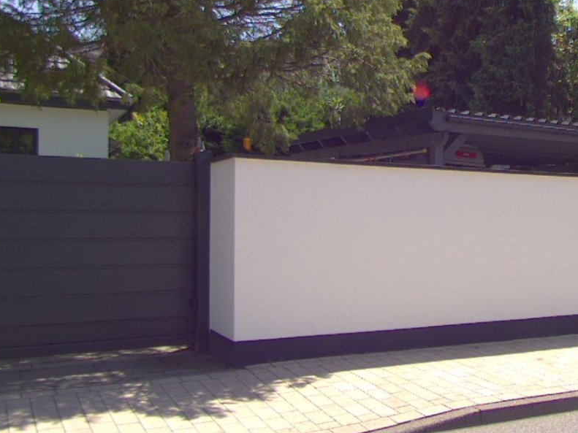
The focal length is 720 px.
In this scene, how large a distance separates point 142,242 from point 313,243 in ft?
5.42

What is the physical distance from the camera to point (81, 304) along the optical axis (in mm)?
7030

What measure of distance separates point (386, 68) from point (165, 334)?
141 inches

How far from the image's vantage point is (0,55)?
7424 millimetres

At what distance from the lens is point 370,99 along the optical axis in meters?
8.51

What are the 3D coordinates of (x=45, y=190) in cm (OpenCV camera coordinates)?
(-216, -22, 691)

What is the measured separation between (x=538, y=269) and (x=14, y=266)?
5.46 m

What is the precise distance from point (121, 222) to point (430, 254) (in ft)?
10.2

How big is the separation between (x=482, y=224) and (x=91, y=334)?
4.13 m

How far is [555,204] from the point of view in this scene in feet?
26.8

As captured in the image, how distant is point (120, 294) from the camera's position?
712 centimetres

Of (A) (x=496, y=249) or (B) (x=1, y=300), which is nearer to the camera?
(B) (x=1, y=300)

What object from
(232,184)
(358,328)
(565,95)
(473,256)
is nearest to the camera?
(232,184)

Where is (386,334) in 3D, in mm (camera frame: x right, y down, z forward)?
(1008, 1162, 7312)

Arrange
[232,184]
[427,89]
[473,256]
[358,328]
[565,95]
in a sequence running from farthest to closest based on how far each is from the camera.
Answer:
[427,89], [565,95], [473,256], [358,328], [232,184]

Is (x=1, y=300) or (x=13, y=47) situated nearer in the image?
(x=1, y=300)

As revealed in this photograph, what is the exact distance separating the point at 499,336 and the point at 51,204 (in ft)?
15.6

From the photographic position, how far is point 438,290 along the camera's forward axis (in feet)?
24.7

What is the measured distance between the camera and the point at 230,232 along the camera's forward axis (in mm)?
6652

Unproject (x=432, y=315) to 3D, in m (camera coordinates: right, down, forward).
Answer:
(1.53, 1.01, 7.48)

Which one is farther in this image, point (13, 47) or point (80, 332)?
point (13, 47)

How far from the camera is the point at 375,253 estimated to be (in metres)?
7.20

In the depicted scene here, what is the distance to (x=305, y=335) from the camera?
6.96 meters
